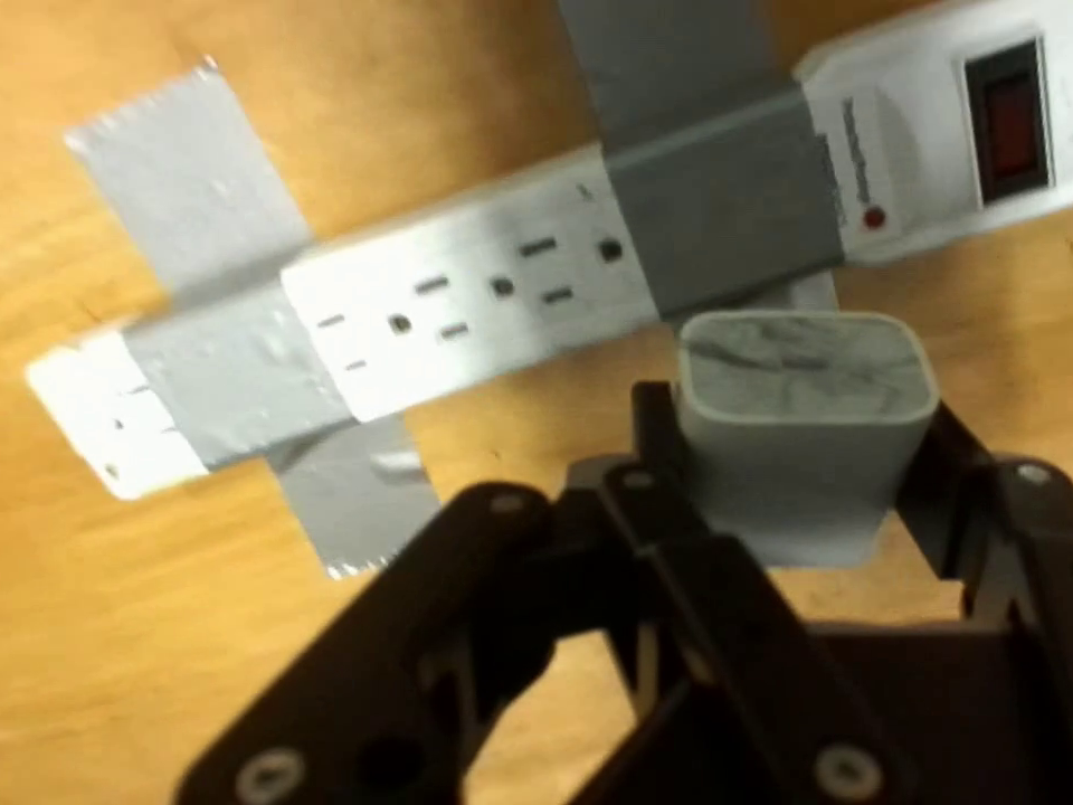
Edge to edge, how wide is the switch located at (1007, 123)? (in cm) 1.5cm wide.
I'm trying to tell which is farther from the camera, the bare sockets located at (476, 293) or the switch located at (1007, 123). The bare sockets lies farther out.
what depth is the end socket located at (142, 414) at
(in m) 0.221m or so.
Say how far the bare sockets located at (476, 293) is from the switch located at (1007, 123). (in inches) About 5.0in, straight-line.
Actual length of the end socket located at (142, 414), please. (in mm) I'd guess 45mm.
